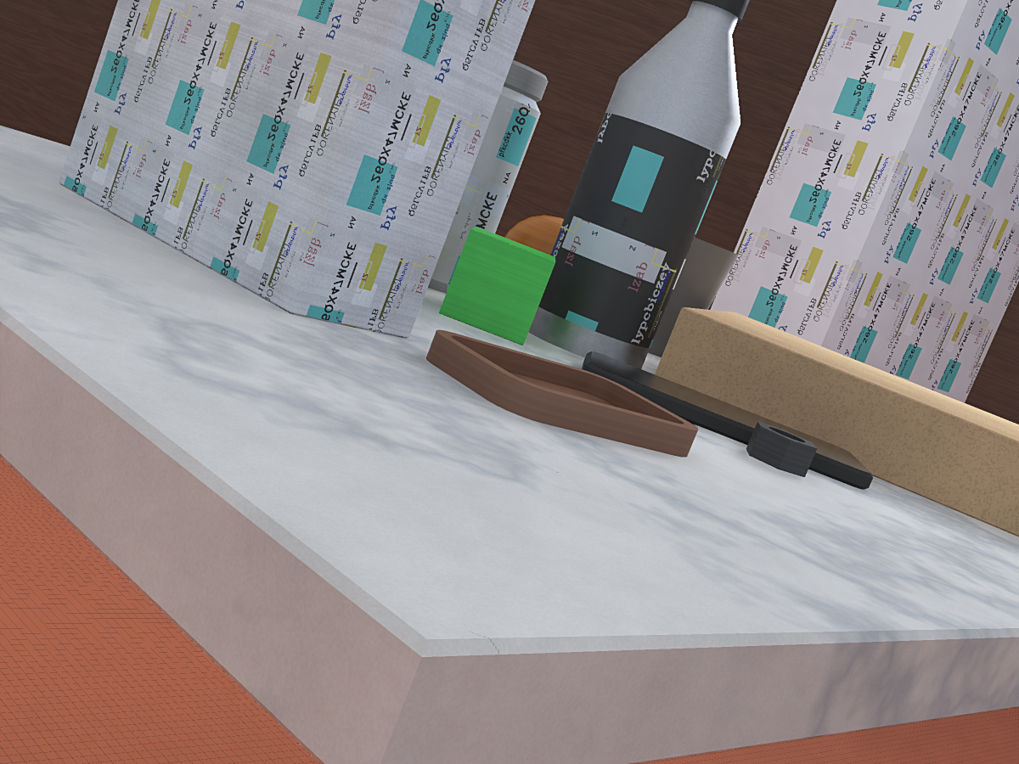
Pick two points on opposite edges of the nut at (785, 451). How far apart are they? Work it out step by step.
Actual span ≈ 2.7 cm
Edges: (752, 437), (811, 462)
Span in the image = √((811 − 752)² + (462 − 437)²) = 64 px
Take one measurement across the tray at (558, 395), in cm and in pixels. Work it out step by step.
Actual span ≈ 10.4 cm
Edges: (426, 357), (695, 434)
Span in the image = √((695 − 426)² + (434 − 357)²) = 280 px
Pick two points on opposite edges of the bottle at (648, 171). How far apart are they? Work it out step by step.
Actual span ≈ 6.8 cm
Edges: (591, 149), (710, 196)
Span in the image = √((710 − 591)² + (196 − 149)²) = 128 px
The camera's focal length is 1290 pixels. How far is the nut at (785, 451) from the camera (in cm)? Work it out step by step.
Depth = focal length × actual span ÷ span in the image = 1290 × 2.7 ÷ 64 = 54.4 cm
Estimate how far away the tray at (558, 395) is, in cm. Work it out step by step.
Depth = focal length × actual span ÷ span in the image = 1290 × 10.4 ÷ 280 = 47.9 cm
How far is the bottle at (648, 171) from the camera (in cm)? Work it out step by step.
Depth = focal length × actual span ÷ span in the image = 1290 × 6.8 ÷ 128 = 68.5 cm
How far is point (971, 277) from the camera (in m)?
2.257
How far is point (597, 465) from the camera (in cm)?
40.1
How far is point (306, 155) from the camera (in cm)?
46.5
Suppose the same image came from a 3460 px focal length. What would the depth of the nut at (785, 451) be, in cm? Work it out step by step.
Depth = focal length × actual span ÷ span in the image = 3460 × 2.7 ÷ 64 = 146.0 cm
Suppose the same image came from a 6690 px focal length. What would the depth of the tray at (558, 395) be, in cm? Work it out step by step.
Depth = focal length × actual span ÷ span in the image = 6690 × 10.4 ÷ 280 = 248.5 cm
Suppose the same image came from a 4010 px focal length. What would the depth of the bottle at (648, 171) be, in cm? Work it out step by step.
Depth = focal length × actual span ÷ span in the image = 4010 × 6.8 ÷ 128 = 213.0 cm
